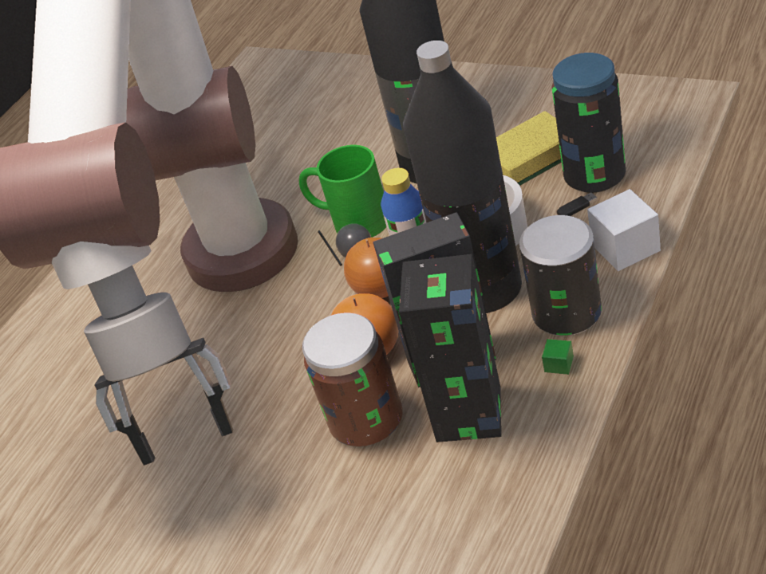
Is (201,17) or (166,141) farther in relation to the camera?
(201,17)

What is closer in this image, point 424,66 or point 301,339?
point 424,66

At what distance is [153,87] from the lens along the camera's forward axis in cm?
121.3

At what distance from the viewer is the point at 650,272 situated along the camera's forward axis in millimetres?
1242

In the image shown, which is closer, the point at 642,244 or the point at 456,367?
the point at 456,367

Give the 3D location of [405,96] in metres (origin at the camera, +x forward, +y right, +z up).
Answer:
(1.344, 0.027, 0.223)

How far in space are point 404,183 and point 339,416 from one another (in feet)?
0.946

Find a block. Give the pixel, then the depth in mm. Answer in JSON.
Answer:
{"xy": [558, 356], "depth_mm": 1148}

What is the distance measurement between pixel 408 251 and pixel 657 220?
0.311m

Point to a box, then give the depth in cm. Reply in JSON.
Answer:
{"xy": [451, 347], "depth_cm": 103.7}

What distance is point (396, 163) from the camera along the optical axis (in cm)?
147.8

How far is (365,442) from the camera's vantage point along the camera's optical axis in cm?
114.0

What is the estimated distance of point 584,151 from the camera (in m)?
1.309

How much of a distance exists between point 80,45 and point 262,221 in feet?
1.341

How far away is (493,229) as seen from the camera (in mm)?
1177

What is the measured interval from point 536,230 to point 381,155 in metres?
0.387

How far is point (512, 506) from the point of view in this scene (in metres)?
1.062

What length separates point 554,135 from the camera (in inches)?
55.00

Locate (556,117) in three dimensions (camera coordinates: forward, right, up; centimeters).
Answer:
(131.0, 19.8, 19.4)
